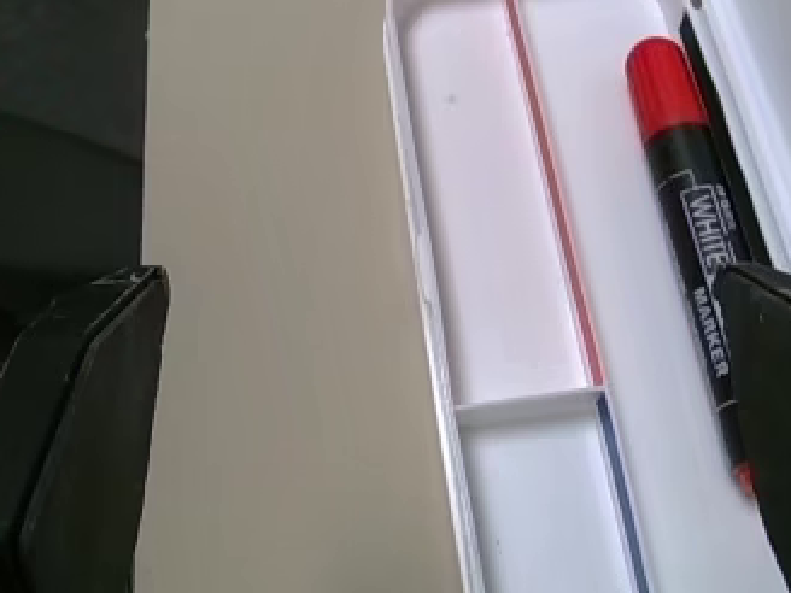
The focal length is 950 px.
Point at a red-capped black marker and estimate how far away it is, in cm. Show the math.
Position in the image: (707, 239)
Edge pixels: (680, 272), (748, 254)
Apparent span = √((748 - 680)² + (272 - 254)²) = 70 px
Physical span ≈ 1.6 cm
Depth = focal length · physical span / apparent span = 950 · 1.6 / 70 = 21.7 cm
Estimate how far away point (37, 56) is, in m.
1.203
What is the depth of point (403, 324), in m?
0.242
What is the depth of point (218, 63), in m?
0.280
